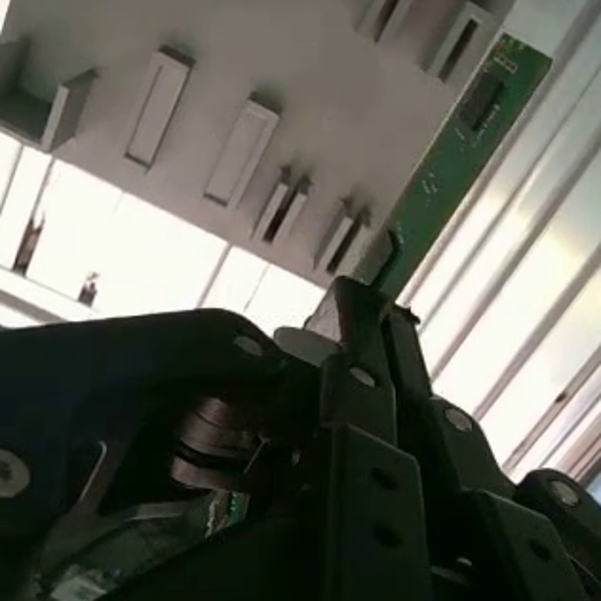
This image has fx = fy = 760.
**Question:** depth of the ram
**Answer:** 6.6 in

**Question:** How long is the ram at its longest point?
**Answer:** 2.4 in

